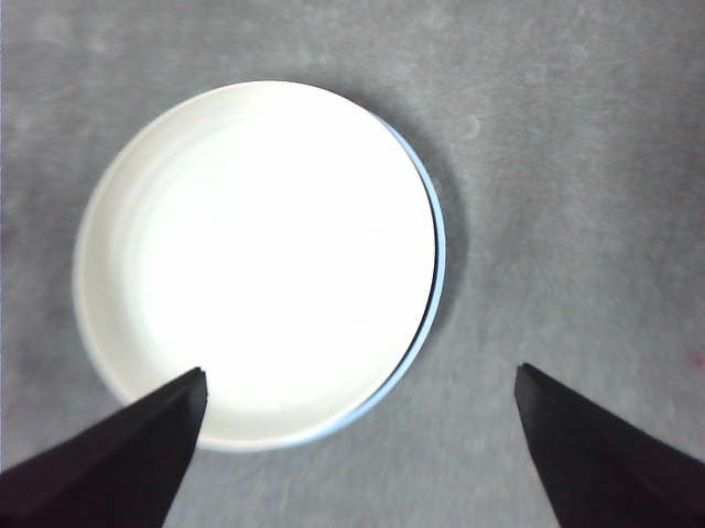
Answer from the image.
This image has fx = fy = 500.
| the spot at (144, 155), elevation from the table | 2cm. |
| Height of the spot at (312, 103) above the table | 2cm. |
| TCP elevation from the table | 16cm. |
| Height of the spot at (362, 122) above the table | 2cm. |
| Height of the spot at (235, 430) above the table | 2cm. |
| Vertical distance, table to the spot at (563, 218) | 0cm. |
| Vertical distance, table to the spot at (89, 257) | 2cm. |
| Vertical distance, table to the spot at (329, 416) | 2cm. |
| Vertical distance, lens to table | 28cm. |
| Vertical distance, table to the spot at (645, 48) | 0cm. |
